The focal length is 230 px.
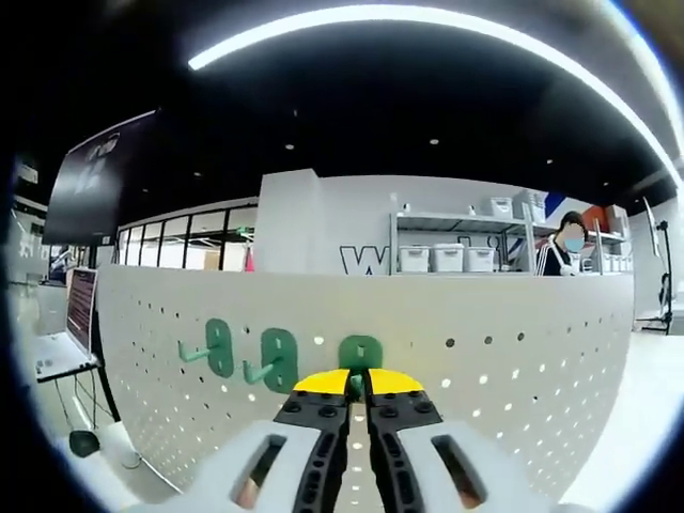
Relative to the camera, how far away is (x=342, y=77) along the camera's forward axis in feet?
5.100

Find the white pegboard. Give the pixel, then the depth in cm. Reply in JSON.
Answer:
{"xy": [513, 353], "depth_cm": 11.1}

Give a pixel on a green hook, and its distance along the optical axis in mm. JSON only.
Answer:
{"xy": [361, 354], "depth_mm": 122}

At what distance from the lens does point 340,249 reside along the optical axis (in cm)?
266.5

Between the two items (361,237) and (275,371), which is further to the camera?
(361,237)

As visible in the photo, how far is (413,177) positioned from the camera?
8.857ft

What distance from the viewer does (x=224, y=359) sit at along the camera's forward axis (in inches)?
5.21

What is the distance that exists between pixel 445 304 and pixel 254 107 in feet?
8.691

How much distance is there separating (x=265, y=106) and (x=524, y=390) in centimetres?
268.2

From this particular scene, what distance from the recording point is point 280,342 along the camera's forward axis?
12.9cm

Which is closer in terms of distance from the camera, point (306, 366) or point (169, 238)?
point (306, 366)

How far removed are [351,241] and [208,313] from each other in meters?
2.548

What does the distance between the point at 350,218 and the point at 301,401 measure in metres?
2.700

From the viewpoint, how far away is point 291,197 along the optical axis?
2.677 m

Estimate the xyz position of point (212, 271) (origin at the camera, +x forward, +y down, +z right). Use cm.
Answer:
(14.0, 0.6, -10.3)

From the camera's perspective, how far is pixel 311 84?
1.634 m

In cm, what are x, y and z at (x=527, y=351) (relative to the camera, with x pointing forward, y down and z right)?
(10.9, 5.9, 11.5)

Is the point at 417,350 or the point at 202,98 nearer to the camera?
the point at 417,350

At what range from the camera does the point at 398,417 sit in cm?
6.5
